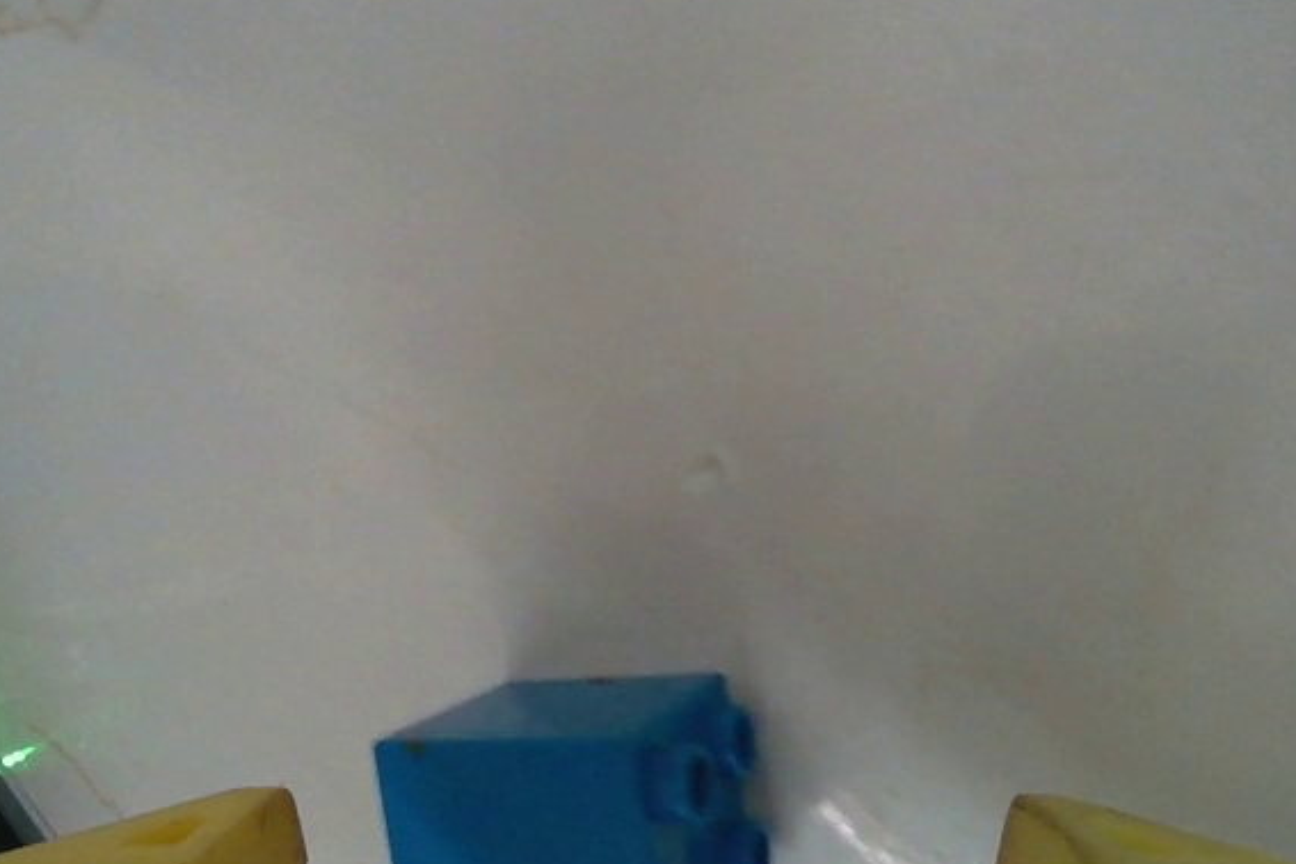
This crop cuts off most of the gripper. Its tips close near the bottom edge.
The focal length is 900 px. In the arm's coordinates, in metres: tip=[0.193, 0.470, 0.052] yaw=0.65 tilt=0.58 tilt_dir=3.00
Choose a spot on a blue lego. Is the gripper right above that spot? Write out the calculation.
Blue lego: pixel (577, 840)
Going straight down, the gripper lands at: (690, 801)
Gap right in the image: about -0.011 m
Gap up in the image: about -0.005 m
Image right, in the arm's axes = (cos(yaw), sin(yaw)) = (cos(0.65), sin(0.65)) = (0.796, 0.605)
Image up, in the arm's axes = (-sin(yaw), cos(yaw)) = (-0.605, 0.796)
Move = gap right * image right + gap up * image up = -0.011 * (0.796, 0.605) + (-0.005) * (-0.605, 0.796) = (-0.006, -0.011) m
Goal = tip + move = (0.193, 0.470) + (-0.006, -0.011) = (0.187, 0.459) m
Distance to move = sqrt((-0.006)^2 + (-0.011)^2) = 0.013 m
Lined up (within 0.02 m)? 0.013 < 0.02, so yes
